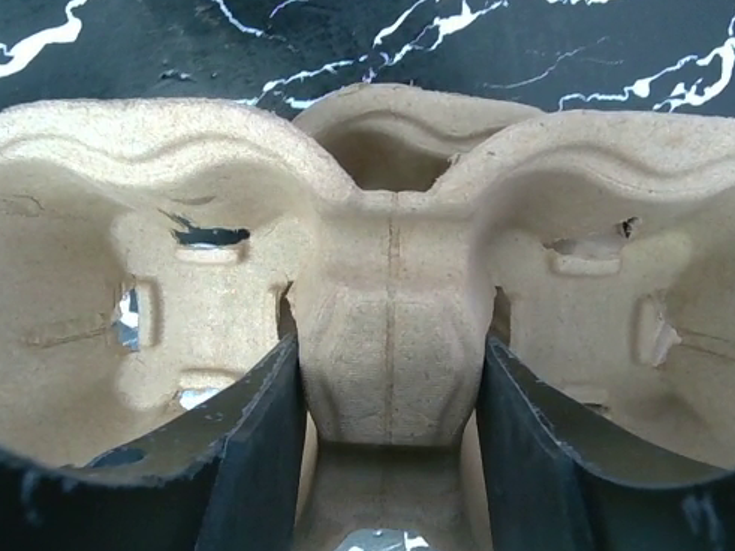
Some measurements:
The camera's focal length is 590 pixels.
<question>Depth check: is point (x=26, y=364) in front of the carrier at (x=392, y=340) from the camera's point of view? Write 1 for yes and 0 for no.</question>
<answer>0</answer>
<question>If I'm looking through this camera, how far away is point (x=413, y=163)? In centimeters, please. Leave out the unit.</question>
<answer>16.3</answer>
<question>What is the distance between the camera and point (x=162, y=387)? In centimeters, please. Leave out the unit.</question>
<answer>17.0</answer>
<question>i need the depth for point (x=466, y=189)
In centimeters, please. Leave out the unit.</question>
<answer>11.5</answer>
